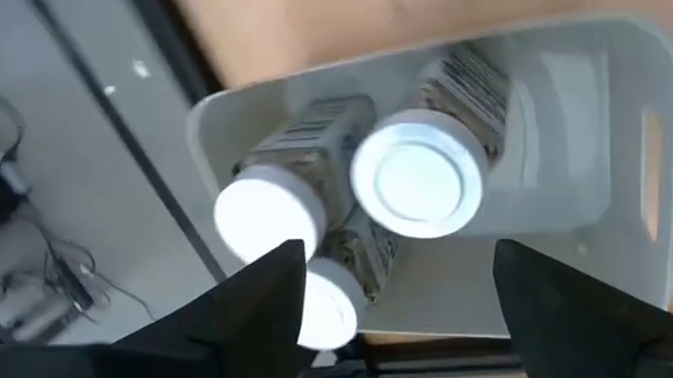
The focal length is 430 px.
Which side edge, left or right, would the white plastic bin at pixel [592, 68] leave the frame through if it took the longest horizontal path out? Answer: left
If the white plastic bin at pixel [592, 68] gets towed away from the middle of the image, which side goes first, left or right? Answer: right
